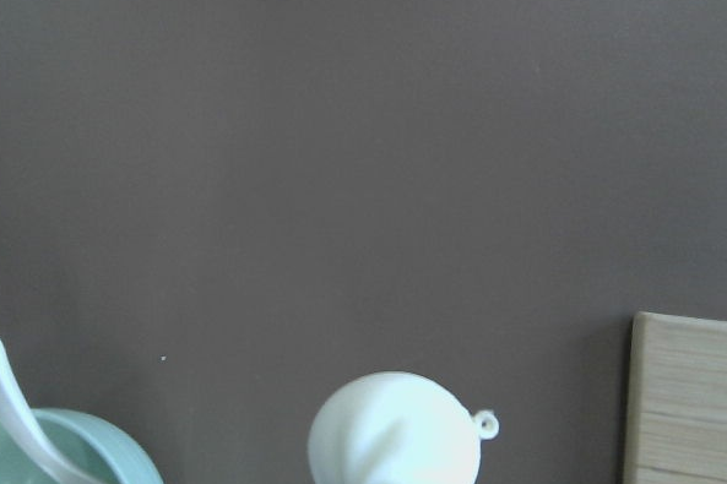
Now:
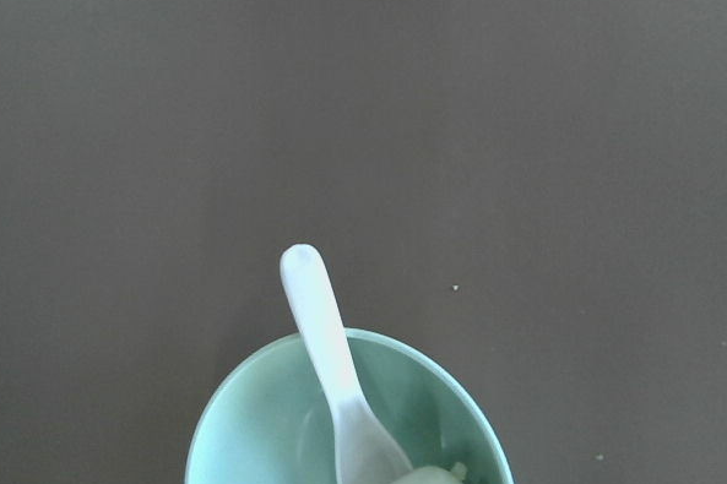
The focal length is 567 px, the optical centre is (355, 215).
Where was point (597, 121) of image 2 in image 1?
[268, 215]
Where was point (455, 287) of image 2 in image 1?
[163, 357]
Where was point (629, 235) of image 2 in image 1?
[290, 311]
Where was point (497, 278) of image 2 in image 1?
[193, 349]
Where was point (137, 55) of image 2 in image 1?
out of view
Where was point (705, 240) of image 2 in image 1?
[344, 315]
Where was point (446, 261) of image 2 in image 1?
[156, 335]
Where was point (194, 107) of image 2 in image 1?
out of view
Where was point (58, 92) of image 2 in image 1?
out of view
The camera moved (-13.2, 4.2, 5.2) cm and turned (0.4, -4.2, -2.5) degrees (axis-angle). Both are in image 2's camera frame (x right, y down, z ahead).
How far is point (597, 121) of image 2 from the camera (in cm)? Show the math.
Same point in image 1: (268, 215)
Lens distortion: small
With the camera's turn undone = (268, 215) rotated by (-0.4, 4.2, 2.5) degrees = (310, 216)
Shift in x = 310 − 597 = -287 px
Pixels from centre = 310 − 355 = -45 px
Depth = (focal length × move right − pixels from centre × move ahead) / shift = (567 × (-13.2) − (-45) × 5.2) / (-287) = (-7484.4 − (-234)) / (-287) = -7250.4 / (-287) = 25.3 cm
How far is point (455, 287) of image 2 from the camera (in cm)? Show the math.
Same point in image 1: (163, 357)
Lens distortion: small
With the camera's turn undone = (163, 357) rotated by (-0.4, 4.2, 2.5) degrees = (202, 351)
Shift in x = 202 − 455 = -253 px
Pixels from centre = 202 − 355 = -153 px
Depth = (focal length × move right − pixels from centre × move ahead) / shift = (567 × (-13.2) − (-153) × 5.2) / (-253) = (-7484.4 − (-795.6)) / (-253) = -6688.8 / (-253) = 26.4 cm
